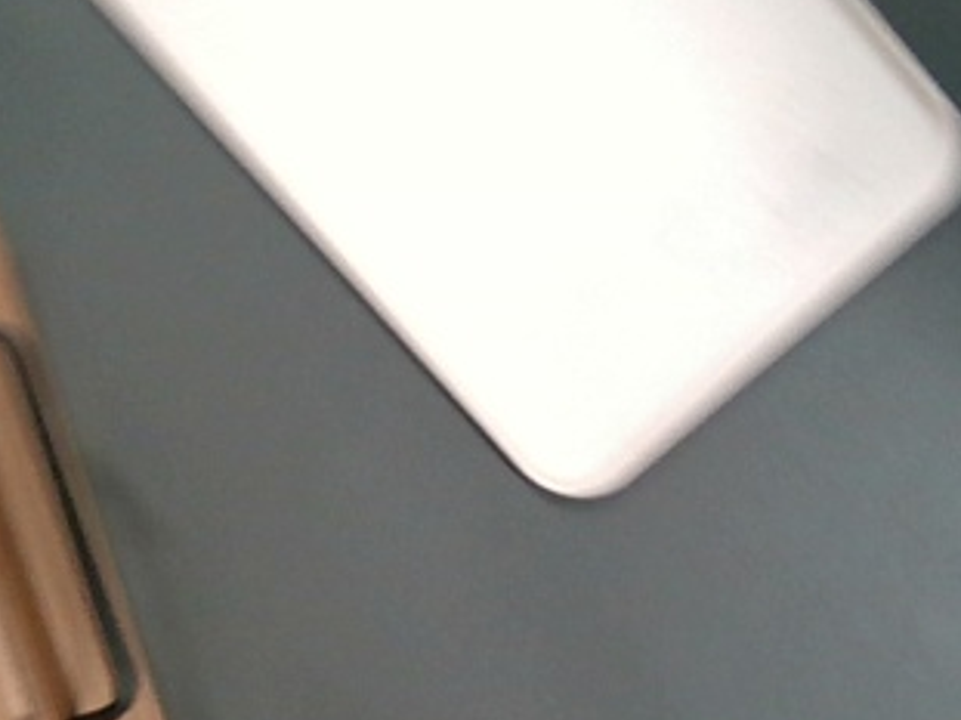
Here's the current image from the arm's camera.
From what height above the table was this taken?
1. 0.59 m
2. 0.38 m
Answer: 1. 0.59 m
